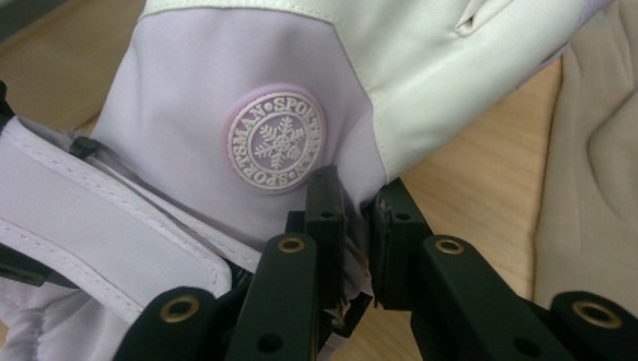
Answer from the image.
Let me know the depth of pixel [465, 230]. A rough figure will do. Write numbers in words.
One hundred seventy-six millimetres.
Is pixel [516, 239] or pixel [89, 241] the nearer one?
Pixel [89, 241].
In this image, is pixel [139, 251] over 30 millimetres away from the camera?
Yes.
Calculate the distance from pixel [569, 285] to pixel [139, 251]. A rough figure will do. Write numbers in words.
One hundred eighty-six millimetres.
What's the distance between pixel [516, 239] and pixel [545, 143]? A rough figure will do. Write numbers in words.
Sixty-six millimetres.
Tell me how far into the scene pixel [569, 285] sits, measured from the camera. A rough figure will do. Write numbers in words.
One hundred fifty-seven millimetres.
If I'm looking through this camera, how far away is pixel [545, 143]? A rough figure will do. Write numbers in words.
One hundred ninety-five millimetres.
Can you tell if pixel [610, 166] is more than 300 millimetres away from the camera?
No.
